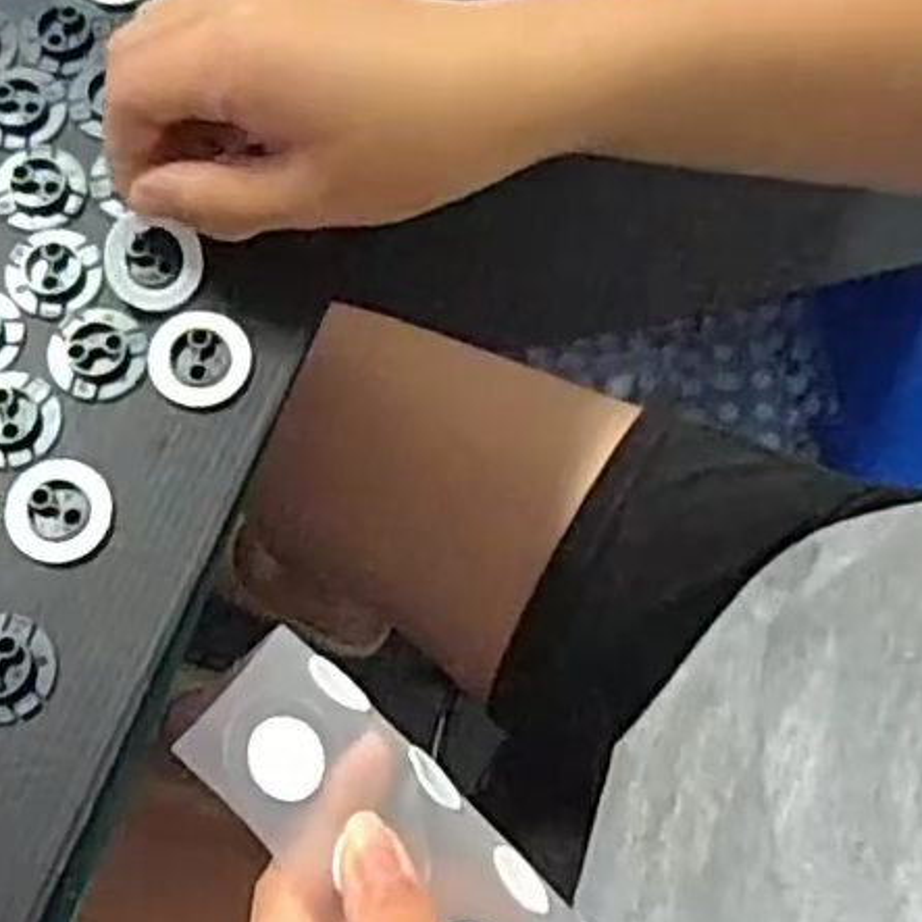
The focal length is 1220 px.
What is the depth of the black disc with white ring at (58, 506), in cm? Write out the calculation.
Opposite edges: (2, 512), (113, 512)
Actual size ≈ 3.0 cm
Size in the image = 113 - 2 = 111 px
Distance = focal length * actual size / size in the image = 1220 * 3.0 / 111 = 33.0 cm
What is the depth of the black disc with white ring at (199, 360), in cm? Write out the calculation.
Opposite edges: (146, 360), (253, 360)
Actual size ≈ 3.0 cm
Size in the image = 253 - 146 = 107 px
Distance = focal length * actual size / size in the image = 1220 * 3.0 / 107 = 34.2 cm
